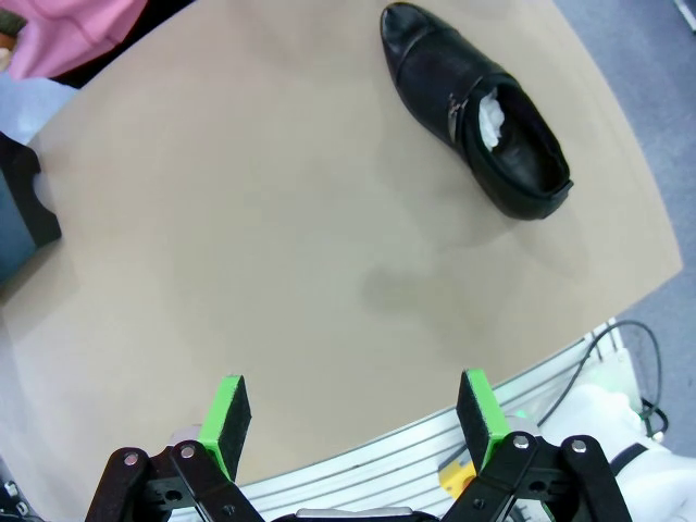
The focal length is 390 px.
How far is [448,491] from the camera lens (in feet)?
1.63

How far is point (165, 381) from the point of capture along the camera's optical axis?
1.465 ft

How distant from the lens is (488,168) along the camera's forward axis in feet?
1.06

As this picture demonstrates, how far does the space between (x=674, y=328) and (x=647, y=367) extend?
0.21m

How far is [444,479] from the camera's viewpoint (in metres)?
0.51

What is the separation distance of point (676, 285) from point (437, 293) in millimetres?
1362

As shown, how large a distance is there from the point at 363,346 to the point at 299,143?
229 mm

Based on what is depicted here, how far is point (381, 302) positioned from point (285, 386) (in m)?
0.14

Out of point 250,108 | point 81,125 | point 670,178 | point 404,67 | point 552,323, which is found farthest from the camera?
point 670,178

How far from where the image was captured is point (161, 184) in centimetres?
43.3

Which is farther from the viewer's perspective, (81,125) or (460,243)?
(81,125)

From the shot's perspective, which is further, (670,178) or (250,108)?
(670,178)

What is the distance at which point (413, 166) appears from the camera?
398 millimetres

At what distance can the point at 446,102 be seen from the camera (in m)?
0.33

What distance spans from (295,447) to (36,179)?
0.53 metres

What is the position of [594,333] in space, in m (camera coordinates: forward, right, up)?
(0.504, 0.367, -0.096)

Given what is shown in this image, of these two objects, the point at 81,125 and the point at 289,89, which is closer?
the point at 289,89

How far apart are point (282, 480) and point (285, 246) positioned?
40.1 cm

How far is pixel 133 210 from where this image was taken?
43.9 centimetres

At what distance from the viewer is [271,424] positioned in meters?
0.43

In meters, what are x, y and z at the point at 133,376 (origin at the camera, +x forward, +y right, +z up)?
(0.453, -0.282, -0.142)

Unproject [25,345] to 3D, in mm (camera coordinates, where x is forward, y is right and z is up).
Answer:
(479, -523, -124)

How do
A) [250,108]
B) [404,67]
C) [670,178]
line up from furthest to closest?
[670,178] > [250,108] > [404,67]
